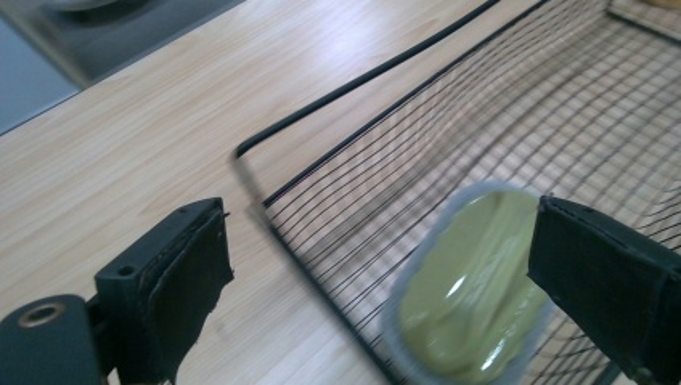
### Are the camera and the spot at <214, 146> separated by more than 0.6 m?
no

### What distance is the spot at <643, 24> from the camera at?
The camera is 0.310 m from the spot at <643, 24>.

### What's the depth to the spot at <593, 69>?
Close to 0.292 m.

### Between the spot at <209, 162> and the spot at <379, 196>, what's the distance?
Just about 0.144 m.

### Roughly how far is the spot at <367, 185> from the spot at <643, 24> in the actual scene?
Looks like 0.295 m.

